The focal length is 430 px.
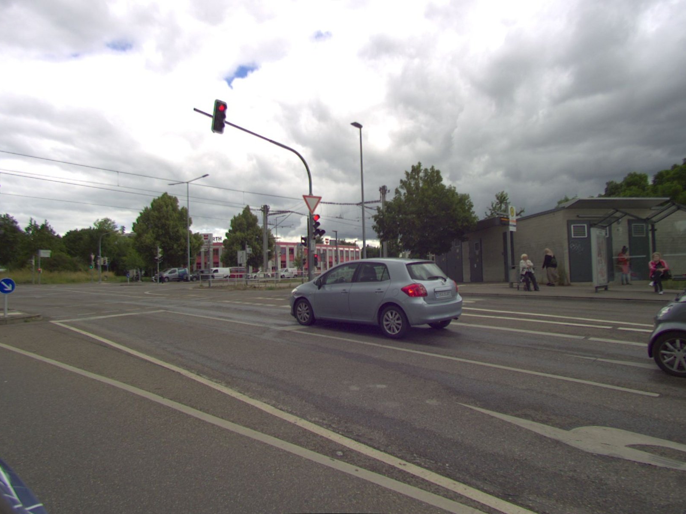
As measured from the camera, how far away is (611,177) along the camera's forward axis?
47.2 meters

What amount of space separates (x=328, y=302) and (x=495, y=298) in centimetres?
751

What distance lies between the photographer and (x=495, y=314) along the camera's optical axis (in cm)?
1053

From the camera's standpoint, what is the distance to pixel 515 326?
8710 millimetres

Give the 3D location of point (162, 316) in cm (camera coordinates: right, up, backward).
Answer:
(-515, -166, -1216)

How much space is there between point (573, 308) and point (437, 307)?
19.1ft

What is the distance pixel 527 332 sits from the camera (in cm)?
823

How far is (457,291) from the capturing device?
28.3 ft

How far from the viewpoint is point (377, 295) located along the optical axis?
8279mm

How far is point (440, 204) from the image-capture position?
24578mm

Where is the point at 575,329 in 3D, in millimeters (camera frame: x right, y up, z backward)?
(4502, -1354, -8328)

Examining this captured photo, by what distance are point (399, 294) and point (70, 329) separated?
24.9 feet

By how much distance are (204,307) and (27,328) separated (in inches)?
198

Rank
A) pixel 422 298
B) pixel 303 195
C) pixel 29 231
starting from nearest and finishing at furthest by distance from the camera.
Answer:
1. pixel 422 298
2. pixel 303 195
3. pixel 29 231

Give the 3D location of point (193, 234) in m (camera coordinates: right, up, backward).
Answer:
(-22.32, 3.27, -63.74)

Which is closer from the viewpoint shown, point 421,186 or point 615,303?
point 615,303

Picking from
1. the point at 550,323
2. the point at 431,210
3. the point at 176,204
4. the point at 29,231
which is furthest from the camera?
the point at 29,231

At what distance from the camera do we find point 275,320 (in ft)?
34.3

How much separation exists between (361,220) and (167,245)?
48533 mm

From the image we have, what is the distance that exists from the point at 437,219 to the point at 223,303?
1408 centimetres

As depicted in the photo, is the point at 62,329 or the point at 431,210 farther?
the point at 431,210

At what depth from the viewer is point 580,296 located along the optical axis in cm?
1368
